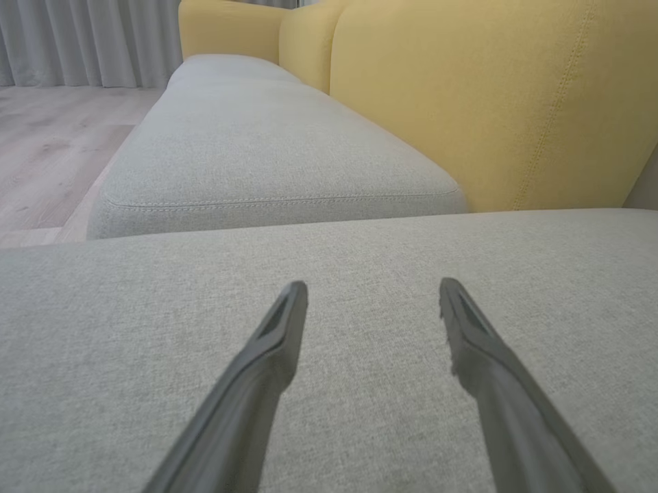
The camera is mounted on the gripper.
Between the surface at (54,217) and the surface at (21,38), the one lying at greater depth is the surface at (21,38).
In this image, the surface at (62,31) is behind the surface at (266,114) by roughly 2129 mm.
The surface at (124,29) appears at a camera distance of 2946 mm.
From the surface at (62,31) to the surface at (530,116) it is 3694 mm.
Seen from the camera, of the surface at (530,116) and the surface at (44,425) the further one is the surface at (530,116).
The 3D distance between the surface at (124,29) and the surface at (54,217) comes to 2669 mm.
